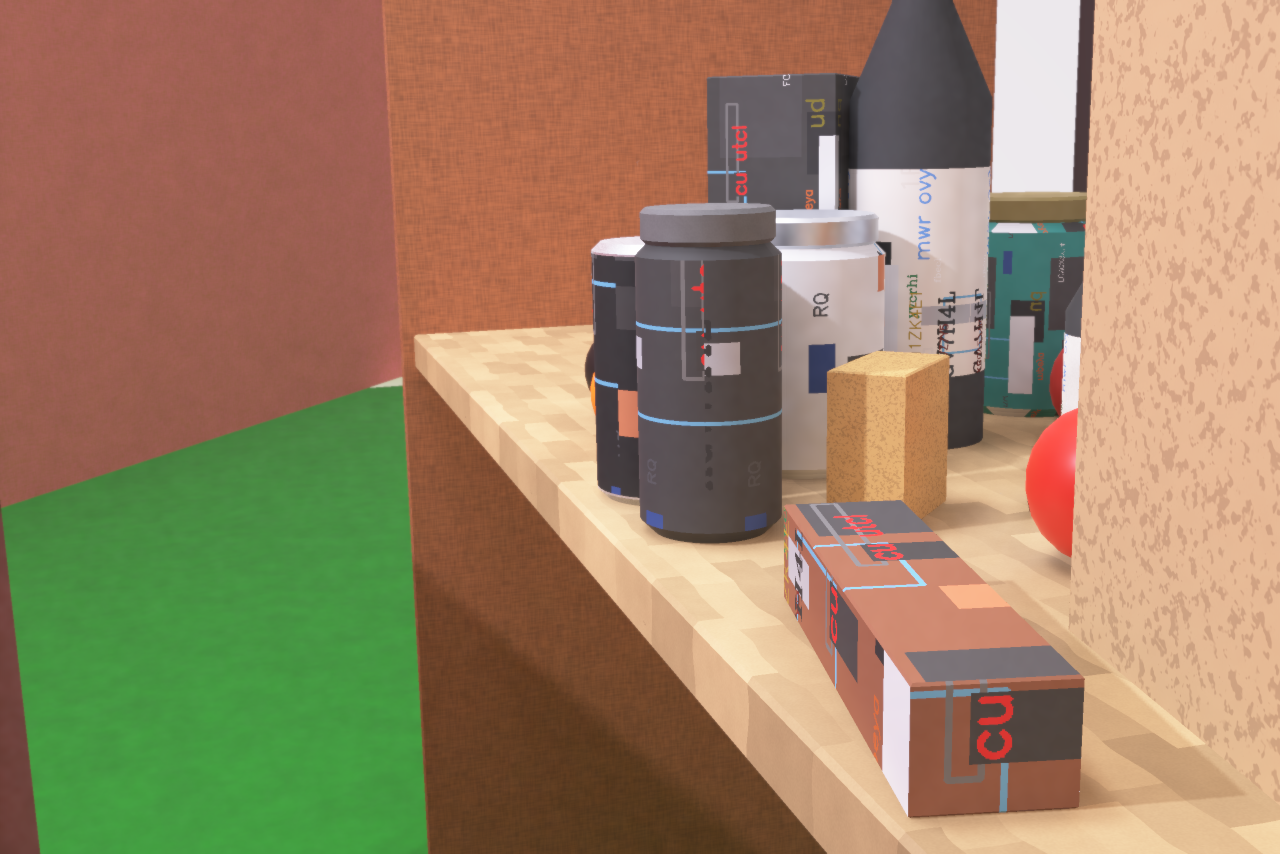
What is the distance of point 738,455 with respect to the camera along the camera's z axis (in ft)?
1.969

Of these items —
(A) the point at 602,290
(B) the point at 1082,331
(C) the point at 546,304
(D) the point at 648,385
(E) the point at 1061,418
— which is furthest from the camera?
(C) the point at 546,304

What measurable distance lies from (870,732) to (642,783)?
104.7 cm

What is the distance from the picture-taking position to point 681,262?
58.5cm

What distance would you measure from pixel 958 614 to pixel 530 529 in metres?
0.945

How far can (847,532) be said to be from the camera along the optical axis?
493 millimetres

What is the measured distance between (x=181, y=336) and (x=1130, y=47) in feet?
13.076

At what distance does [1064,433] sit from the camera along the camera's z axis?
0.553m

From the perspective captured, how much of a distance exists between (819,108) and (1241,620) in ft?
1.452

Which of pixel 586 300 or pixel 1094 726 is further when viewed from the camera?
pixel 586 300

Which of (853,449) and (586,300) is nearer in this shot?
(853,449)

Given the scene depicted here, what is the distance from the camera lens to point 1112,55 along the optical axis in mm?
446

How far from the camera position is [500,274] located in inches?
50.41

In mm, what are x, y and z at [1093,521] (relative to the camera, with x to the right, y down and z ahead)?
(150, 31, 475)

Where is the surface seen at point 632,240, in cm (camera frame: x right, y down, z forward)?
(-0.4, -8.8, 67.9)

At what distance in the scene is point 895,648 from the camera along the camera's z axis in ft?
1.256

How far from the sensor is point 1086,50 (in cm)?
140.2

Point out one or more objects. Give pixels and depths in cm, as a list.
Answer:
- jar (709, 371): 59.1 cm
